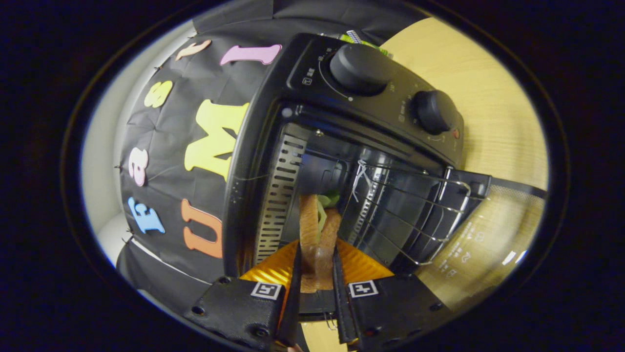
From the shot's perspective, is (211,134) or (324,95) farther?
(211,134)

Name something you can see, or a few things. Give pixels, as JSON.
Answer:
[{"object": "slotted metal wall", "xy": [281, 195]}, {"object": "wire rack", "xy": [415, 205]}, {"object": "oven door", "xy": [488, 234]}, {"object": "toaster oven", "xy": [342, 146]}, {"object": "desk", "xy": [493, 98]}]

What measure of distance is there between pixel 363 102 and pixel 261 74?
66.1cm

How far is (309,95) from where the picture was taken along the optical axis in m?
0.07

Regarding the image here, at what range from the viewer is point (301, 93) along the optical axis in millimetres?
65

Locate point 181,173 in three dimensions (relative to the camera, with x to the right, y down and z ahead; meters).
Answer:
(-0.665, -0.052, 0.578)

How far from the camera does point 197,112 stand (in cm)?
53.7

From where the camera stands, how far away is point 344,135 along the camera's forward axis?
0.09 metres

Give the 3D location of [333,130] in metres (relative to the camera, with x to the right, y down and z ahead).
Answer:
(0.010, -0.032, 0.083)

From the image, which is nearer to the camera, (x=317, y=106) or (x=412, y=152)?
(x=317, y=106)

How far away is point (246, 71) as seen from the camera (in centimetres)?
47.5

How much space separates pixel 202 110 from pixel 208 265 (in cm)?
91.0

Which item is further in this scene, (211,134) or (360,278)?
(211,134)

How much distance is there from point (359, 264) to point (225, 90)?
804 millimetres

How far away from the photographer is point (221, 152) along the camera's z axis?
1.828 feet

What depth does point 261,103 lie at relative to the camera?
64mm

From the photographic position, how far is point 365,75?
5.7 cm
